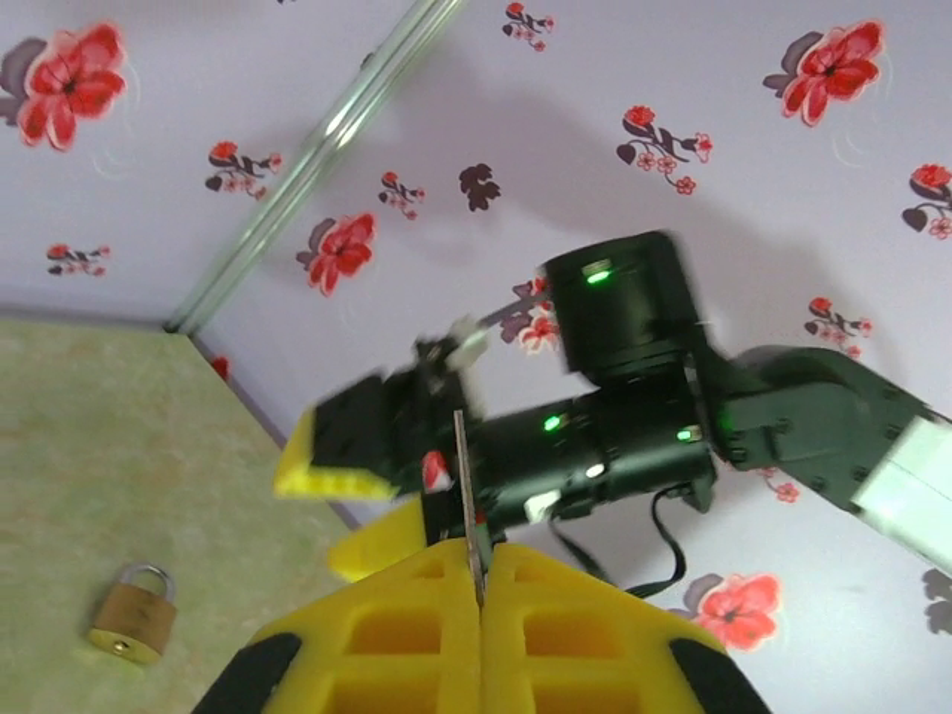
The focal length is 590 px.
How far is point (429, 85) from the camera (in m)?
0.714
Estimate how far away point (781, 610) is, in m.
0.598
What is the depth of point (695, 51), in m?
0.639
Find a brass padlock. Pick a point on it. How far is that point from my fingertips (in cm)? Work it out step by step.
Where the fingertips would meet: pixel (482, 539), depth ~ 9.5 cm
Brass padlock: pixel (134, 621), depth ~ 38.1 cm
Ahead = object depth - fingertip depth = 38.1 - 9.5 = 28.6 cm
Right of the fingertips ~ -22.6 cm
Down from the fingertips ~ 14.4 cm
Total distance = sqrt(ahead**2 + right**2 + down**2) = sqrt(28.6**2 + (-22.6)**2 + 14.4**2) = 39.2 cm
